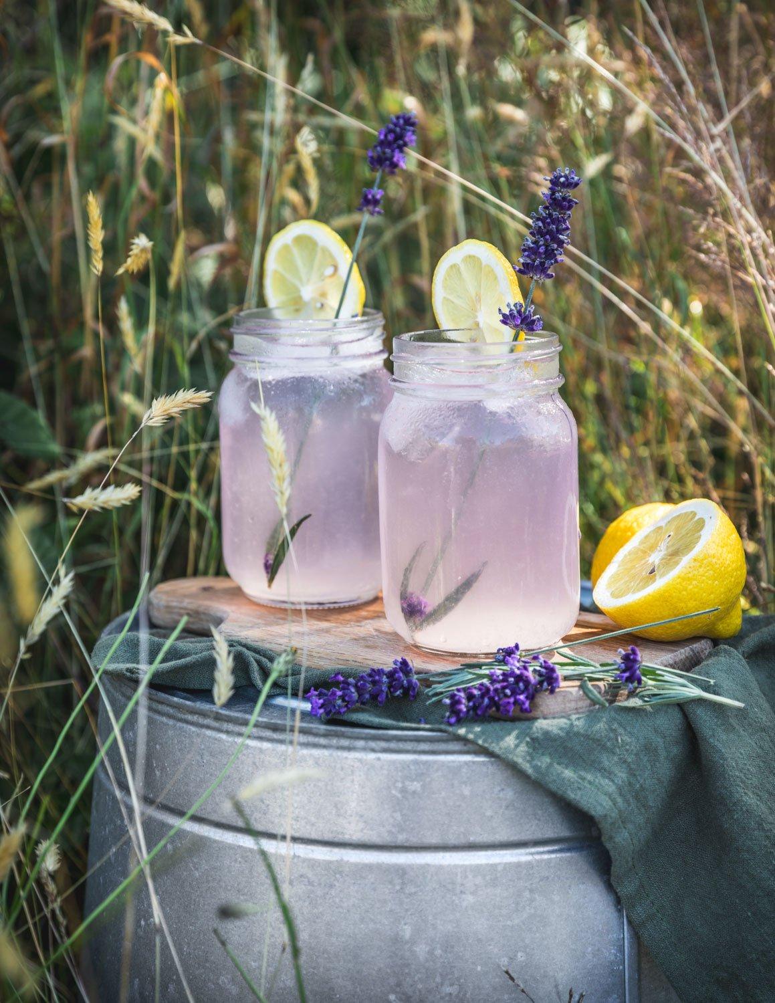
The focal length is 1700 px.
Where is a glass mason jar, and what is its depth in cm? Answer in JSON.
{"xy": [478, 493], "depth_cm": 69.6}
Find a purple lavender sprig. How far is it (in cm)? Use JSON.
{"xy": [382, 166], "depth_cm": 72.5}
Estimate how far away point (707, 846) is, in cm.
68.4
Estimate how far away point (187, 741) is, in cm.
68.2
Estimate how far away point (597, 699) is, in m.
0.673
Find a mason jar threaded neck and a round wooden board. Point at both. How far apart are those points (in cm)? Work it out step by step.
Mason jar threaded neck: at (474, 364), depth ≈ 69.1 cm
Round wooden board: at (377, 634), depth ≈ 76.0 cm
Offset across the image ≈ 12.2 cm
Depth offset = 76.0 - 69.1 = 6.9 cm
Total distance = √(offset across the image² + depth offset²) = √(12.2² + 6.9²) = 14.0 cm
